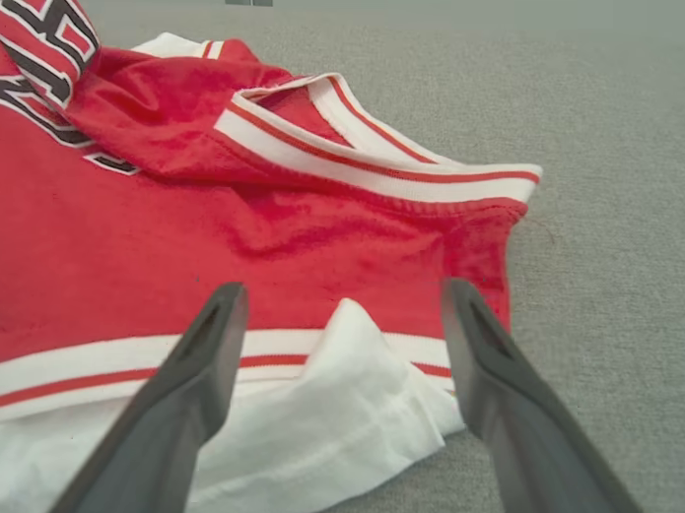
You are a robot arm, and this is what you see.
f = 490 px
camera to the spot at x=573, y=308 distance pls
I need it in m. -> It's 0.185 m away.
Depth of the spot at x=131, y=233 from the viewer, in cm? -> 16.5 cm, roughly.
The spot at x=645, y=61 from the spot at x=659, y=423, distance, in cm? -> Close to 30.4 cm.
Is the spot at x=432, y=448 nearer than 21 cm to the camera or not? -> Yes
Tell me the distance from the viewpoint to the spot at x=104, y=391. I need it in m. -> 0.135 m or so.
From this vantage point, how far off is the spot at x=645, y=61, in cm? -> The depth is 35.8 cm.
